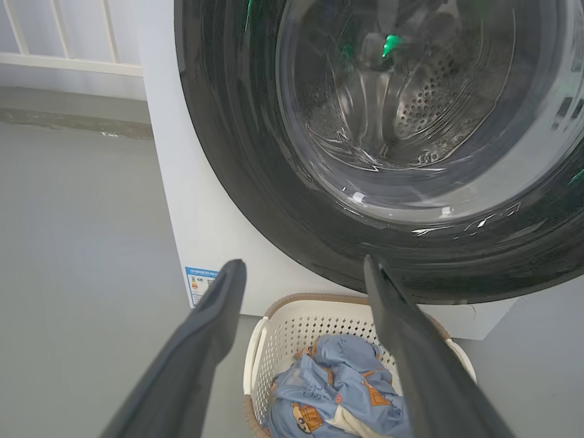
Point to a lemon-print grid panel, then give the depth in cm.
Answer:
This image doesn't seem to have a lemon-print grid panel in it.
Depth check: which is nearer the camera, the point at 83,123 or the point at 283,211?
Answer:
The point at 283,211 is in front.
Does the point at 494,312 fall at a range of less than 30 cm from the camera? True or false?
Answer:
False
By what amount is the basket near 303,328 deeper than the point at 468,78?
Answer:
It's 17.1 cm farther away.
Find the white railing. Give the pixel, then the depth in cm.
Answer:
43,62, 106.3 cm
